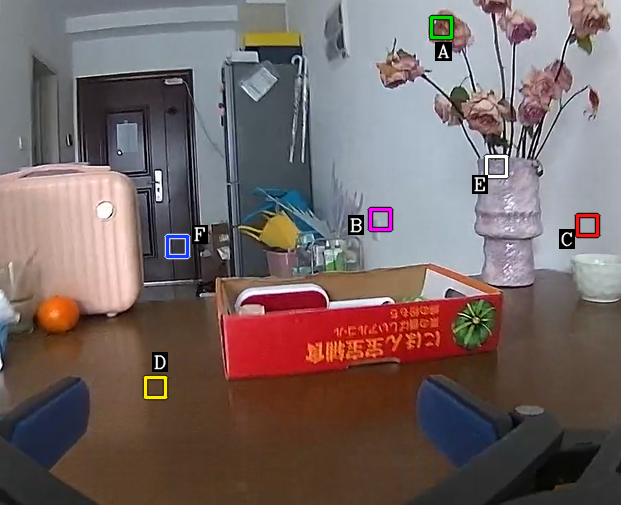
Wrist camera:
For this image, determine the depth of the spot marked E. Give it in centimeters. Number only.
90.1
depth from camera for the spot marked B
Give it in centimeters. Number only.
225.1
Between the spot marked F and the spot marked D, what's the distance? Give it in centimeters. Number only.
467.5
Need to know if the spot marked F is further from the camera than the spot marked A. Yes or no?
yes
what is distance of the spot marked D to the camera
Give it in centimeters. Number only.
50.1
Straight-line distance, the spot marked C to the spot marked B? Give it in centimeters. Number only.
131.7
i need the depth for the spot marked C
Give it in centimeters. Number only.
96.5
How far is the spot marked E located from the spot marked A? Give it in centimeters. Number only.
27.4
